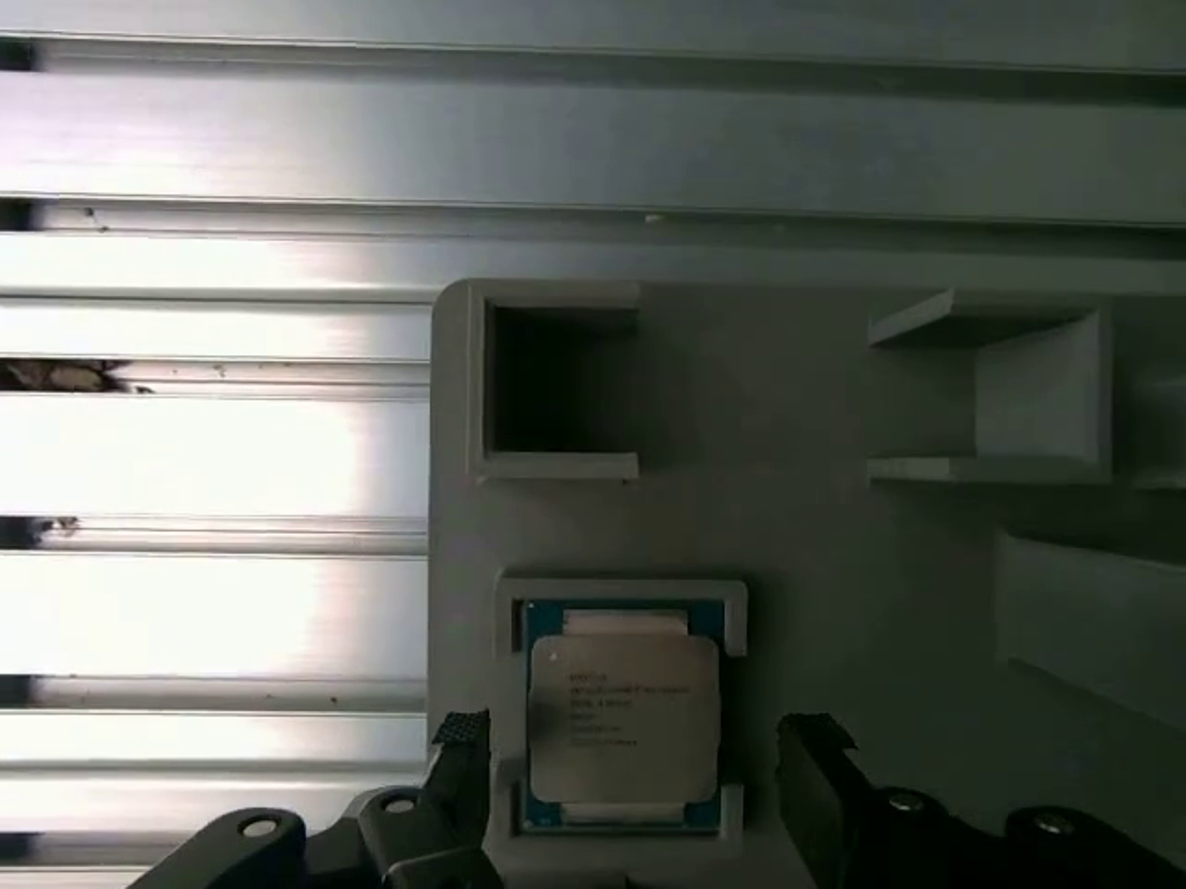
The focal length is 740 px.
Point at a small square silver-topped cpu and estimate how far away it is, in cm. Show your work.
Location: (623, 708)
Edge pixels: (529, 719), (719, 719)
Span in pixels = 719 - 529 = 190 px
Physical span ≈ 4.3 cm
Distance from the camera = focal length × physical span / span in pixels = 740 × 4.3 / 190 = 16.7 cm
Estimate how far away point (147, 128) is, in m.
0.181
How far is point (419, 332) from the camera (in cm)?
18.4
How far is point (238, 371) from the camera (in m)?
0.184
